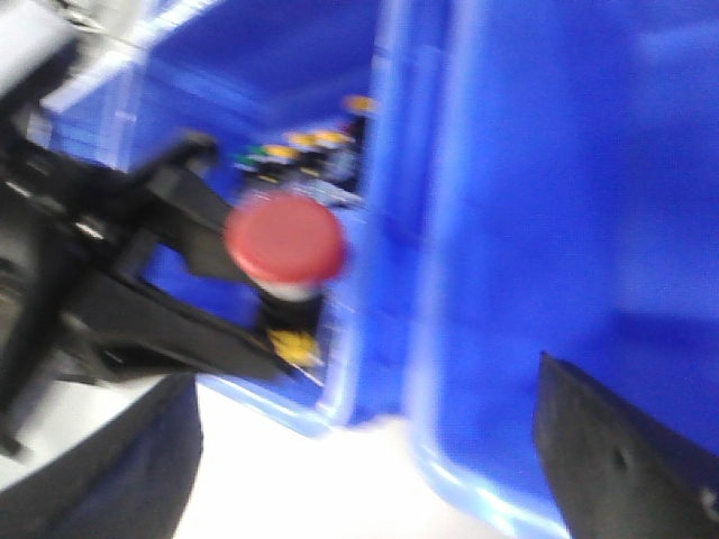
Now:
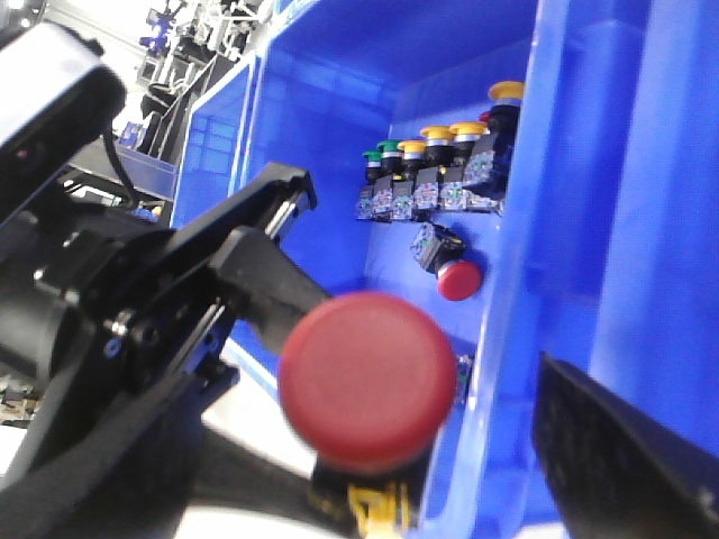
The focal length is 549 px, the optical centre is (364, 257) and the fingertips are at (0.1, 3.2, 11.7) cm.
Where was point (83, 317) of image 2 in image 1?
[57, 221]
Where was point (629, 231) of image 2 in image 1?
[448, 178]
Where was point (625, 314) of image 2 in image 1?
[448, 231]
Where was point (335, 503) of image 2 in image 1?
[258, 338]
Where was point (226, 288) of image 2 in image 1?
[161, 213]
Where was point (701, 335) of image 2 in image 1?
[490, 246]
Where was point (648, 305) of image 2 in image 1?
[461, 226]
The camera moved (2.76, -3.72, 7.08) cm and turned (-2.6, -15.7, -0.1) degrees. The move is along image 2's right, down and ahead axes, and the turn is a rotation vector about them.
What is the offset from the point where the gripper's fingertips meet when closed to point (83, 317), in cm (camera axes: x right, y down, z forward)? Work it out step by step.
Match in image 1: (57, 221)
Lens distortion: small
With the camera's turn undone = (57, 221) rotated by (2.6, 15.7, 0.1) degrees = (231, 200)
Parallax in x = 231 − 83 = 148 px
Pixels from centre = 231 − 364 = -133 px
Depth = (focal length × move right − pixels from centre × move ahead) ÷ parallax = (549 × 2.76 − (-133) × 7.08) ÷ 148 = (1515.24 − (-941.64)) ÷ 148 = 2456.88 ÷ 148 = 16.6 cm
Right of the camera = (x − centre x) × depth ÷ focal length = (83 − 364) × 16.6 ÷ 549 = -8.5 cm
Down from the camera = (y − centre y) × depth ÷ focal length = (317 − 257) × 16.6 ÷ 549 = 1.8 cm
From the fingertips = (right, down, depth) − fingertips = (-8.5, 1.8, 16.6) − (0.1, 3.2, 11.7) = (-8.6, -1.4, 4.9) cm
Is that point where the fingertips would close? no
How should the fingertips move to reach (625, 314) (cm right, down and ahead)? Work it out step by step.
Match in image 1: (448, 231)
Lens distortion: small
With the camera's turn undone = (448, 231) rotated by (2.6, 15.7, 0.1) degrees = (614, 203)
Parallax in y = 203 − 314 = -111 px
Pixels from centre = 203 − 257 = -54 px
Depth = (focal length × move down − pixels from centre × move ahead) ÷ parallax = (549 × (-3.72) − (-54) × 7.08) ÷ (-111) = (-2042.28 − (-382.32)) ÷ (-111) = -1659.96 ÷ (-111) = 15.0 cm
Right of the camera = (x − centre x) × depth ÷ focal length = (625 − 364) × 15.0 ÷ 549 = 7.1 cm
Down from the camera = (y − centre y) × depth ÷ focal length = (314 − 257) × 15.0 ÷ 549 = 1.6 cm
From the fingertips = (right, down, depth) − fingertips = (7.1, 1.6, 15.0) − (0.1, 3.2, 11.7) = (7.0, -1.6, 3.3) cm
Is that point where the fingertips would close? no
